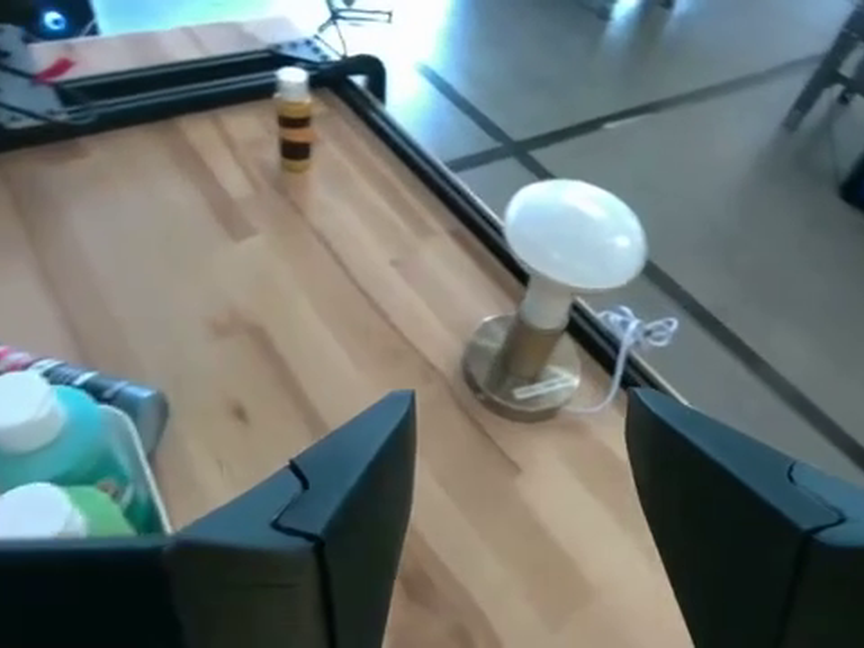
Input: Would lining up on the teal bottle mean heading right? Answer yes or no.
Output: No.
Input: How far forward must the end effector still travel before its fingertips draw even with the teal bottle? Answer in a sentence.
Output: That'd be 10.9 cm.
